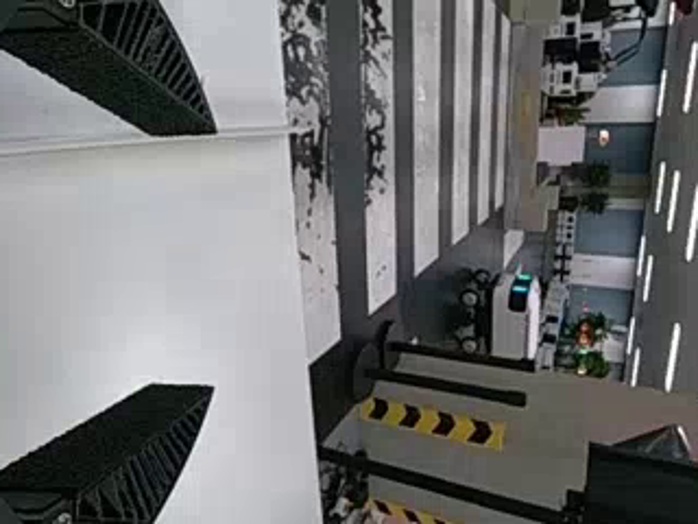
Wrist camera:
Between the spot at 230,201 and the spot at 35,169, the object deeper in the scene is the spot at 230,201.
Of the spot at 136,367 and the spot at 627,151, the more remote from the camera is the spot at 627,151.
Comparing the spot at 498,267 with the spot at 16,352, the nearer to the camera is the spot at 16,352.
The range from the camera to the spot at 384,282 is 2.851 m.
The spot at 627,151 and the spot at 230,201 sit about 15.134 m from each other.
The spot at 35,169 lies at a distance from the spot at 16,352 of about 0.129 m.
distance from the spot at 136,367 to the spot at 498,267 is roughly 6.273 m
